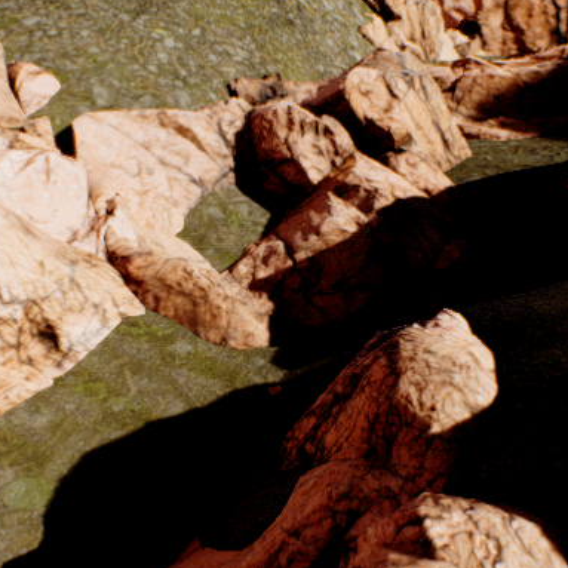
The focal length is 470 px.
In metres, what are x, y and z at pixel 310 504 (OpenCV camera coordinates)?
(0.46, 4.04, 8.50)

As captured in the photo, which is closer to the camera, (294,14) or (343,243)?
(343,243)

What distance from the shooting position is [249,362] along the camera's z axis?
704 inches

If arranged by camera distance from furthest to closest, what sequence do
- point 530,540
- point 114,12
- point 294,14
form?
point 294,14 > point 114,12 > point 530,540

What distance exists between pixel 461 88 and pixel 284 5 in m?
16.3

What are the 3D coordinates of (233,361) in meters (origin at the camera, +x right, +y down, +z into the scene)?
(-1.96, 2.96, 17.83)

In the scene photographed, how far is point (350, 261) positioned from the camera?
20.8 metres

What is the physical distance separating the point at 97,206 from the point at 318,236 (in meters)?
9.92

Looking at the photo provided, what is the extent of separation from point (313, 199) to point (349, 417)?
1607cm

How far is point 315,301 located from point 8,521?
1312cm

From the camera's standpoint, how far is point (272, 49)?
121 ft

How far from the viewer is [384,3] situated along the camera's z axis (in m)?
52.5

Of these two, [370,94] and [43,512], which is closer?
[43,512]

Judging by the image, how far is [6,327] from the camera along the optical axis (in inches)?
563

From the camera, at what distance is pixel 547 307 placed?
39.9ft

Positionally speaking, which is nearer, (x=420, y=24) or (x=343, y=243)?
(x=343, y=243)

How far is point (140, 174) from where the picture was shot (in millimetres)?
23805

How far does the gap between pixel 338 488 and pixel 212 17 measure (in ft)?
120

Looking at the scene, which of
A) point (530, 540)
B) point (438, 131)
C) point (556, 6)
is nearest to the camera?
point (530, 540)

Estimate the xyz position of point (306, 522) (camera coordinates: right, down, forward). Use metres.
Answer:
(0.37, 4.21, 8.19)

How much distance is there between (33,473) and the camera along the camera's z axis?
13.6 m

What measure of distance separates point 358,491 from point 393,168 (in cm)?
2221

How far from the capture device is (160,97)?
2845 cm
